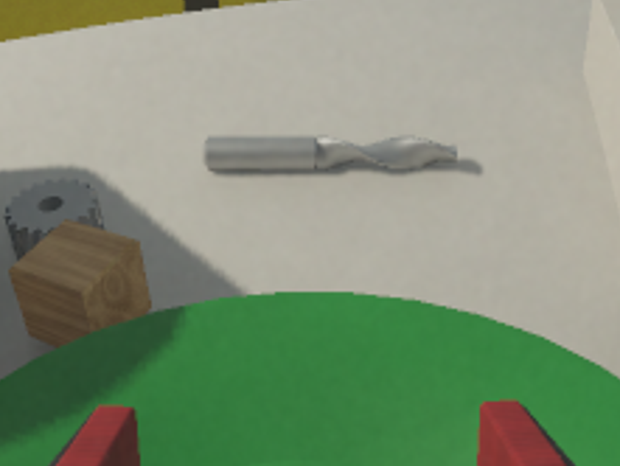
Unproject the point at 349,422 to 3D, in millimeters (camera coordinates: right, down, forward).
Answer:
(9, 44, 175)

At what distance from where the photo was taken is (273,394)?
179mm

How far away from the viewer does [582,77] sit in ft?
1.115

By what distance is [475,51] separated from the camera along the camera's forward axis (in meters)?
0.364

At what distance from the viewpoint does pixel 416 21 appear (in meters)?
0.398

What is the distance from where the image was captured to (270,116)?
31.3 centimetres

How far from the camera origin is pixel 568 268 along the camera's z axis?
0.229m

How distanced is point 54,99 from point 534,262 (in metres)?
0.221

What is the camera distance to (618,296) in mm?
218

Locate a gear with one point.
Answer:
[46, 206]

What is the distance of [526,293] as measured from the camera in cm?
22.1

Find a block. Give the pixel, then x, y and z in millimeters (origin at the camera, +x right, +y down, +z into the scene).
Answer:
(79, 282), at (-58, 13, 189)

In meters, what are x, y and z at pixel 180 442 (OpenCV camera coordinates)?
(-0.029, 0.048, 0.171)
